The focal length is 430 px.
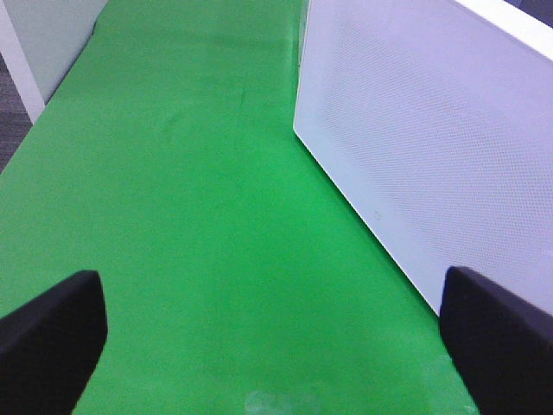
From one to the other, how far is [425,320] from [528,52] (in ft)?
0.77

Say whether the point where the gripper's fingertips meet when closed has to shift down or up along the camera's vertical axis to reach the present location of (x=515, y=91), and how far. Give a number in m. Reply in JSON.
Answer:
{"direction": "up", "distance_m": 0.087}

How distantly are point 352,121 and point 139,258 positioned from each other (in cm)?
23.7

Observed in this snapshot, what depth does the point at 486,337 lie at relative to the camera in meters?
0.10

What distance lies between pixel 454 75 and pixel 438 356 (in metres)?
0.22

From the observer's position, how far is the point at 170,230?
425mm

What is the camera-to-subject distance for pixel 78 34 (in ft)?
2.06

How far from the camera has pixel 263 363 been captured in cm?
34.3

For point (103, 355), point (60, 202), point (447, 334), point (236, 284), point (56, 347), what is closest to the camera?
point (56, 347)

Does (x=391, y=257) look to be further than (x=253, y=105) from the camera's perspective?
No

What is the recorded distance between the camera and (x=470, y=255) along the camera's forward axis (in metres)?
0.32

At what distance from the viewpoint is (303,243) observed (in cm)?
41.9

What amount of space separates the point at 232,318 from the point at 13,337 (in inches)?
11.69

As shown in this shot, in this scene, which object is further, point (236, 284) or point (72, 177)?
point (72, 177)

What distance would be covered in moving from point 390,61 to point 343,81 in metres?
0.07

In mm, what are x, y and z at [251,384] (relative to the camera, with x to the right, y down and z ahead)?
(-19, 151, 333)

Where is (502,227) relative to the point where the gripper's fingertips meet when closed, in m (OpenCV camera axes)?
(0.149, -0.006, 0.161)

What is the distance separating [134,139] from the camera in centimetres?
51.0

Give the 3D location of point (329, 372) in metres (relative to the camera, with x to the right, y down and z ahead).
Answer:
(0.043, 0.145, 0.340)

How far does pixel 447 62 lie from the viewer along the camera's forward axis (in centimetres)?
27.8

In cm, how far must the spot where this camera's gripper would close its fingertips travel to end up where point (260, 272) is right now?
28.0

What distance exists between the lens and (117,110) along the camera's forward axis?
545mm

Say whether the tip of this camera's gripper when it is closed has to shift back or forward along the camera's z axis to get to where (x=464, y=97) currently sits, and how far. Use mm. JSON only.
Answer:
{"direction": "forward", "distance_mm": 154}

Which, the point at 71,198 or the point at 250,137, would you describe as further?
the point at 250,137

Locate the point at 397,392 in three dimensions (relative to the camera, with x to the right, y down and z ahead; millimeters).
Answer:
(94, 157, 332)

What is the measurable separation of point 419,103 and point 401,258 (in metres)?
0.15

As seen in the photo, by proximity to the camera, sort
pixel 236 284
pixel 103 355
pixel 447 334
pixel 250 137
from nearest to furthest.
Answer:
pixel 447 334
pixel 103 355
pixel 236 284
pixel 250 137
